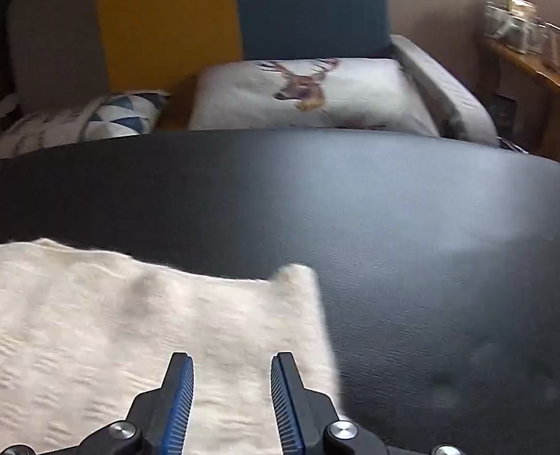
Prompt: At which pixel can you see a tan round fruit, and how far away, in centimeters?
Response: not found

Prompt: Say the depth of the point at (104, 327). (in centimeters) Number only.
Response: 18.9

Prompt: Do you have the table in sight? Reply YES or NO.
Response: YES

Prompt: Which is the far one, the point at (257, 322) or the point at (292, 441)?
Response: point at (257, 322)

